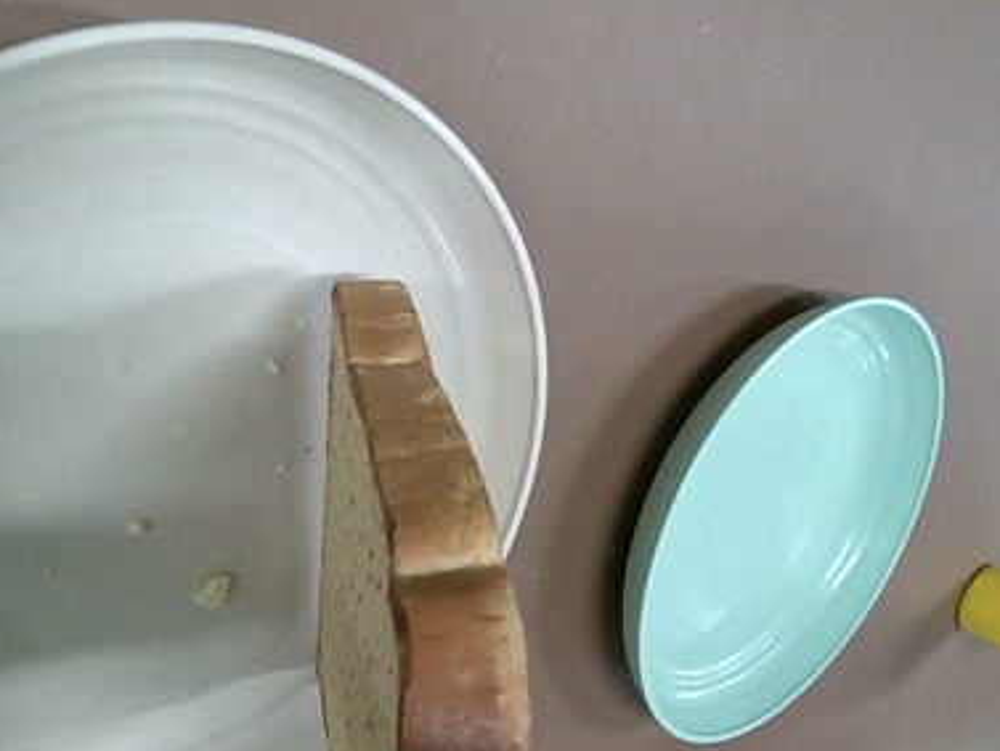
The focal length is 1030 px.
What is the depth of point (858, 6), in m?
0.363
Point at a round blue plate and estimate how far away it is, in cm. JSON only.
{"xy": [786, 494], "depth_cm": 44.9}
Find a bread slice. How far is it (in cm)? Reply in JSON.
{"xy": [420, 638], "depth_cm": 13.6}
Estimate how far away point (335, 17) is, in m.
0.238
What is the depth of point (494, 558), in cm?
14.9
